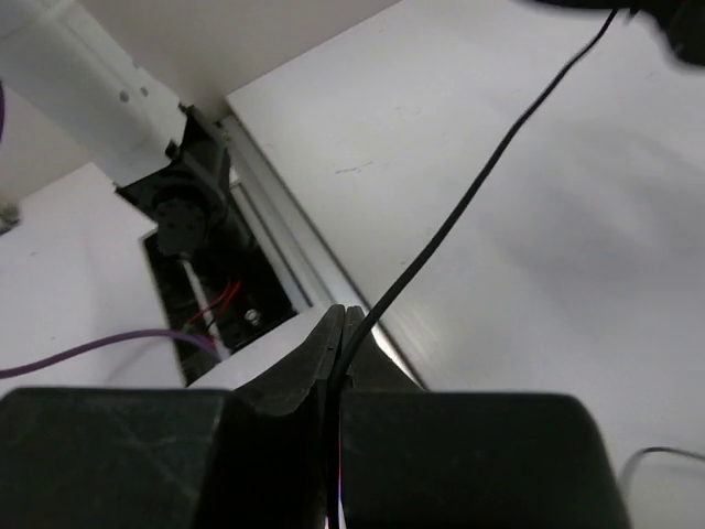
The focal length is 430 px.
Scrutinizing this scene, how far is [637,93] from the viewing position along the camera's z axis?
43.7 cm

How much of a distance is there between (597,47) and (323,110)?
32.7 cm

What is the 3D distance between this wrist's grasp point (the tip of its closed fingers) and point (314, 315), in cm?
22.5

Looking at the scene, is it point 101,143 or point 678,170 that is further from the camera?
point 678,170

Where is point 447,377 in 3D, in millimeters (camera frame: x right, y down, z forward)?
(64, 87, 323)

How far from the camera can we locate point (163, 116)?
0.293 metres

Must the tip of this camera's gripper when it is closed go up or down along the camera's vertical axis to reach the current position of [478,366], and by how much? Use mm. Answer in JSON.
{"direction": "down", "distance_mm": 59}

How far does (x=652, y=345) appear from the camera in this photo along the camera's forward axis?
30.1 cm

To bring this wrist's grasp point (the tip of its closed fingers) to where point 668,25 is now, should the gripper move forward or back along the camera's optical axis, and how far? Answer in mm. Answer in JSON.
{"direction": "forward", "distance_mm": 59}

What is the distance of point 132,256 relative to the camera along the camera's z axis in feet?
1.534

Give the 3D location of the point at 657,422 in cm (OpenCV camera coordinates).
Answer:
(18.9, 10.4, 27.4)

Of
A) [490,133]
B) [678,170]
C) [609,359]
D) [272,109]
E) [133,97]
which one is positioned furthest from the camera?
[272,109]

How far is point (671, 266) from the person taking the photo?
32.9 centimetres

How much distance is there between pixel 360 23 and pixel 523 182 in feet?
1.287

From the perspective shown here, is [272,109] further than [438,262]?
Yes

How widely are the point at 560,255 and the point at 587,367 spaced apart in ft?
0.315

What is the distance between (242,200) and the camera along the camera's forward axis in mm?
485

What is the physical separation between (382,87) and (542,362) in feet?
1.256

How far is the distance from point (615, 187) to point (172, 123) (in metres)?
0.367

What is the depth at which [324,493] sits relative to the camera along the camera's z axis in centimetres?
6.9

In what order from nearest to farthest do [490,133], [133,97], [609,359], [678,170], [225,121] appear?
[133,97], [609,359], [678,170], [490,133], [225,121]

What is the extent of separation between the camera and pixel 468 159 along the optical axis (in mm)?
439

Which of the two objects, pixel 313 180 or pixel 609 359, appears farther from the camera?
pixel 313 180

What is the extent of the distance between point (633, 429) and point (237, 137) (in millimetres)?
527

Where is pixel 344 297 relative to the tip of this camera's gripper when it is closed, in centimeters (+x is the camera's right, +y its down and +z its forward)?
(-1.0, 1.3, 23.6)

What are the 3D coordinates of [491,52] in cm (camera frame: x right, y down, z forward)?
(16.0, -25.8, 52.9)

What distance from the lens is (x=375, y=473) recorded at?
0.030m
